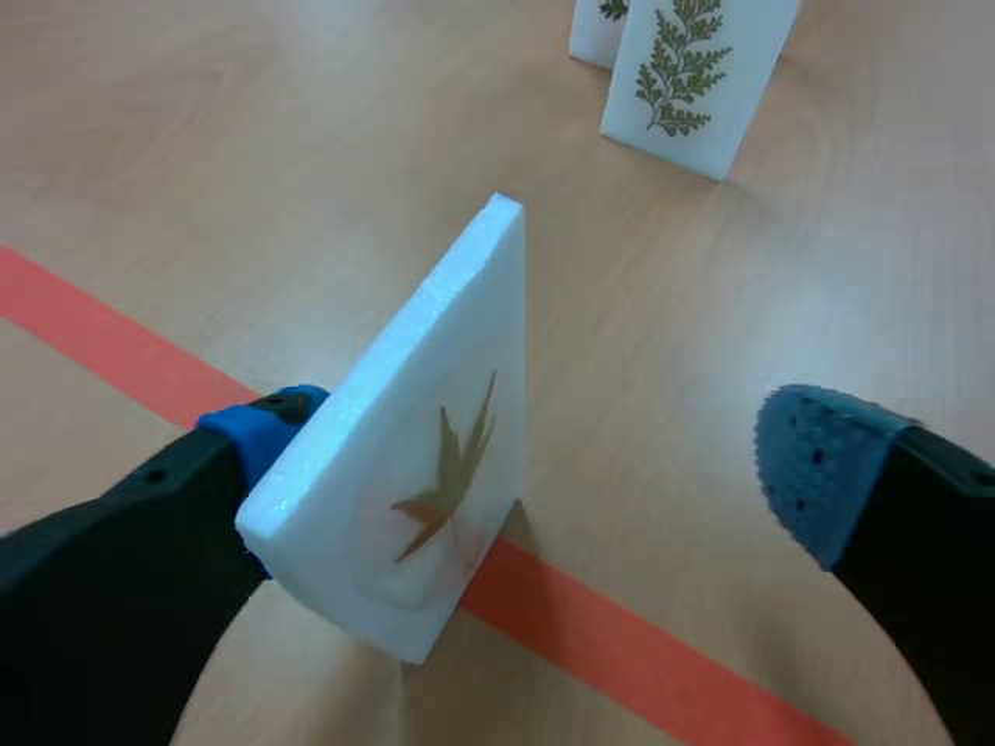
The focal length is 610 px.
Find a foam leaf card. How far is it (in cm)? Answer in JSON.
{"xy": [695, 61], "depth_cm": 21.8}
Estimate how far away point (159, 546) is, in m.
0.077
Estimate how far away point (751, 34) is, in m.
0.203
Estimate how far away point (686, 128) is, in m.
0.236
